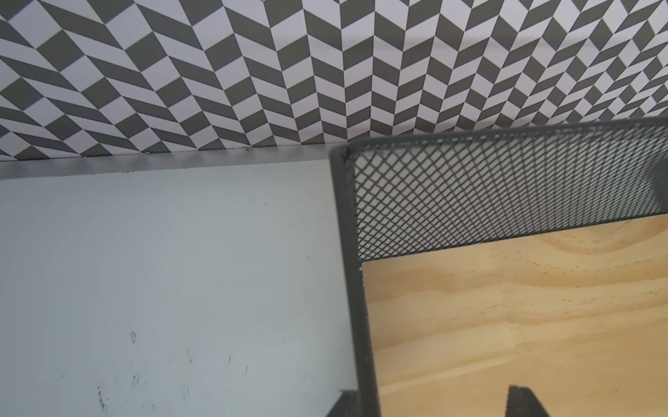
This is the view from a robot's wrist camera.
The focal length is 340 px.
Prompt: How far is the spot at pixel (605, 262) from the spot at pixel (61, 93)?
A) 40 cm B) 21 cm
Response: A) 40 cm

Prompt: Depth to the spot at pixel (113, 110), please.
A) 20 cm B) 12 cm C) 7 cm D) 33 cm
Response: D) 33 cm

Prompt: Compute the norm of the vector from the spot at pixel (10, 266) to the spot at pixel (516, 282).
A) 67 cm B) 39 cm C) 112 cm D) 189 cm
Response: B) 39 cm

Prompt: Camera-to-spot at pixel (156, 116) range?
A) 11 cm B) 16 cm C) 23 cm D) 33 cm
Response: D) 33 cm

